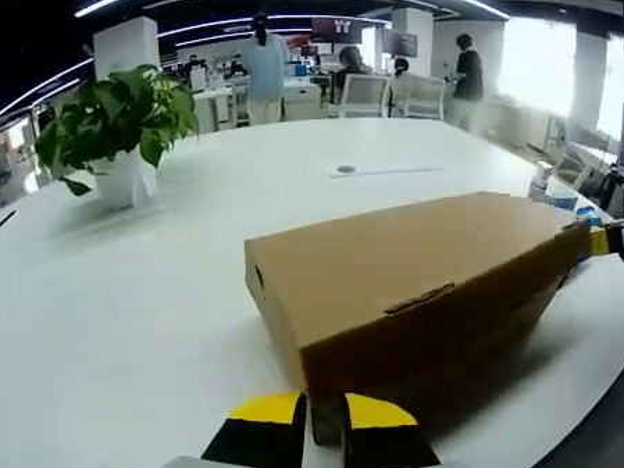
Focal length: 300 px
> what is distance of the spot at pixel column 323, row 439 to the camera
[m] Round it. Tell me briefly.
The spot at pixel column 323, row 439 sits about 0.17m away.
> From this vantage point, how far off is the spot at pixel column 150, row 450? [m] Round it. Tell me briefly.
Estimated at 0.16m.
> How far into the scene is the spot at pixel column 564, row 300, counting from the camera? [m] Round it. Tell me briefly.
It's roughly 0.27m from the lens.
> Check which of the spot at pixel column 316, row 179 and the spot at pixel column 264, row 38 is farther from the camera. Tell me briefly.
The farther one is the spot at pixel column 264, row 38.
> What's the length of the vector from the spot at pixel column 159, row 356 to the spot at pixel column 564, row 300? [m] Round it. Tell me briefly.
Roughly 0.49m in a straight line.
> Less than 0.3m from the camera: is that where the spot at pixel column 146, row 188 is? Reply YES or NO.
NO
